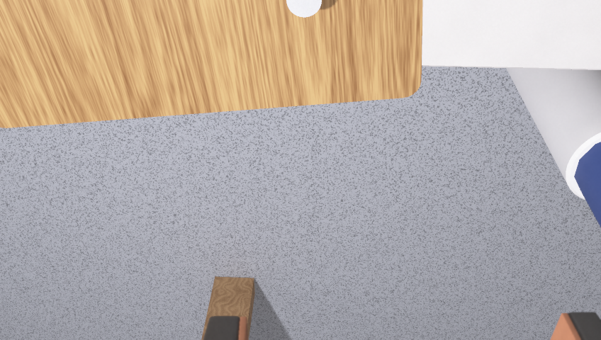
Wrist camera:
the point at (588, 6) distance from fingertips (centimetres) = 43.8
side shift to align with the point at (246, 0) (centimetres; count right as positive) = -5.1
